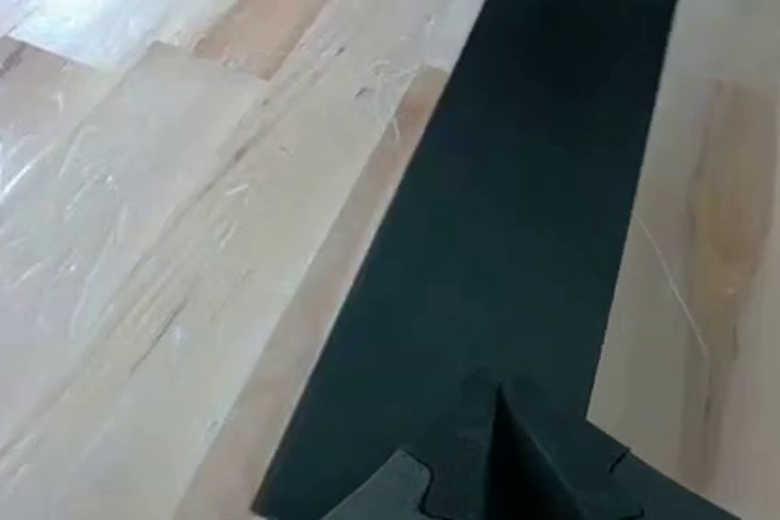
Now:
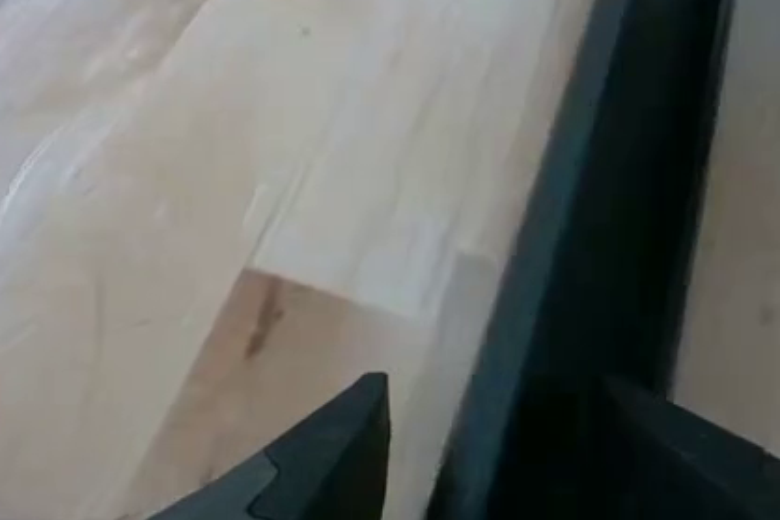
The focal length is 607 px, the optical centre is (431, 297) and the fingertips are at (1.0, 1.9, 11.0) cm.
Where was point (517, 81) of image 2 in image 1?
out of view
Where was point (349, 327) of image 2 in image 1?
[63, 71]
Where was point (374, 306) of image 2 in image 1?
[85, 64]
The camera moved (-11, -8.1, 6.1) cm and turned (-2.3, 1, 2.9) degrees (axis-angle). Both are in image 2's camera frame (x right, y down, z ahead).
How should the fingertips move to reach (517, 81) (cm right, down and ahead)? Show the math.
In image 1: out of view, so can't triangulate
Depth ≈ 16.6 cm
Right of the camera = (x - centre x) × depth / focal length = (517 - 431) × 16.6 / 607 = 2.4 cm
Down from the camera = (y - centre y) × depth / focal length = (81 - 297) × 16.6 / 607 = -5.9 cm
From the fingertips = (right, down, depth) - fingertips = (2.4, -5.9, 16.6) - (1.0, 1.9, 11.0) = (1.4, -7.8, 5.6) cm
Between the fingers? no
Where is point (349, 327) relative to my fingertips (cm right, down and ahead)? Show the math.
In image 1: (63, 71)
Lens distortion: small
With the camera's turn undone = (63, 71) rotated by (2.3, -1, -2.9) degrees = (31, 60)
Parallax in x = 31 - 349 = -318 px
Pixels from centre = 31 - 431 = -400 px
Depth = (focal length × move right - pixels from centre × move ahead) / parallax = (607 × (-11) - (-400) × 6.1) / (-318) = (-6677 - (-2440)) / (-318) = -4237 / (-318) = 13.3 cm
Right of the camera = (x - centre x) × depth / focal length = (349 - 431) × 13.3 / 607 = -1.8 cm
Down from the camera = (y - centre y) × depth / focal length = (327 - 297) × 13.3 / 607 = 0.7 cm
From the fingertips = (right, down, depth) - fingertips = (-1.8, 0.7, 13.3) - (1.0, 1.9, 11.0) = (-2.8, -1.2, 2.3) cm
Between the fingers? no
